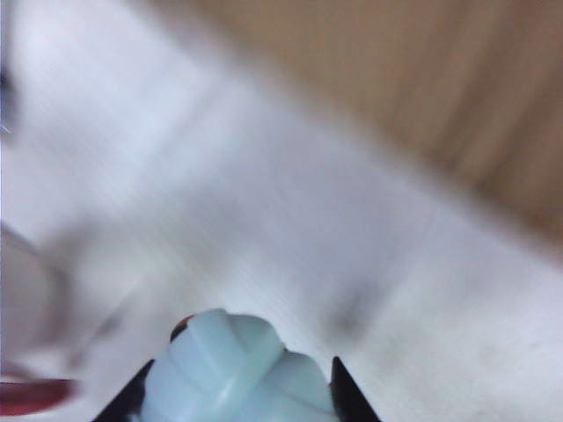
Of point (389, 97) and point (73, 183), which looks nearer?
point (389, 97)

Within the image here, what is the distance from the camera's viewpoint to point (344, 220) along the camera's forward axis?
0.555 ft

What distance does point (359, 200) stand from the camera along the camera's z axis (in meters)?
0.171

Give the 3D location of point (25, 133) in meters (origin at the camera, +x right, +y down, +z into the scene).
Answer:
(-0.125, -0.037, 0.193)

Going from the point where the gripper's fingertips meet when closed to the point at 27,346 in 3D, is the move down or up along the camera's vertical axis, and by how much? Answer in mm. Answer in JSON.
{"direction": "down", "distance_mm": 20}

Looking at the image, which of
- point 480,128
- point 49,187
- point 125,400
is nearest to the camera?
point 125,400

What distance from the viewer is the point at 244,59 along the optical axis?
0.192 m

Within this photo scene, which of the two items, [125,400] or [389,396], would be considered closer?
[125,400]

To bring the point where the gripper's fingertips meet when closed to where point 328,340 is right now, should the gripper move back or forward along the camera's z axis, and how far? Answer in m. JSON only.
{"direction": "forward", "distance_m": 0.062}

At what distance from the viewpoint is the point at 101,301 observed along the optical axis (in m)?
0.169

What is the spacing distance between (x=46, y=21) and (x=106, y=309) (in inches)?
6.07

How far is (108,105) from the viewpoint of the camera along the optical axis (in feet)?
0.633

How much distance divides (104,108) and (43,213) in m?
0.056

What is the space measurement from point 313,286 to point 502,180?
0.088 meters

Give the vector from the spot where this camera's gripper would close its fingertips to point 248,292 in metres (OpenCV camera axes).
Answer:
(-0.007, -0.003, 0.069)

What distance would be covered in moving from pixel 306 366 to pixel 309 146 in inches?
4.42

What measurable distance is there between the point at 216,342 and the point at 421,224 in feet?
0.371

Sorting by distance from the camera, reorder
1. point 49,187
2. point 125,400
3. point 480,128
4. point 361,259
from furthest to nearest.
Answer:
point 49,187 > point 361,259 > point 480,128 > point 125,400

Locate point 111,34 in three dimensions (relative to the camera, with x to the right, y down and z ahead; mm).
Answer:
(-88, -88, 203)

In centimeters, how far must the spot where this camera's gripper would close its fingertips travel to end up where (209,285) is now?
7.5

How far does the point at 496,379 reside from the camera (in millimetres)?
149

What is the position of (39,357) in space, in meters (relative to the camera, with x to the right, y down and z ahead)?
(-0.102, 0.061, 0.165)

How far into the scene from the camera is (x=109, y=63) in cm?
19.9

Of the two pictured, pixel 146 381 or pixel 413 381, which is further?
pixel 413 381

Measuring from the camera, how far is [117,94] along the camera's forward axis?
0.194 m

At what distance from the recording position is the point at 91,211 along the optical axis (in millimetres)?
180

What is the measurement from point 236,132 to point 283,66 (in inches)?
1.48
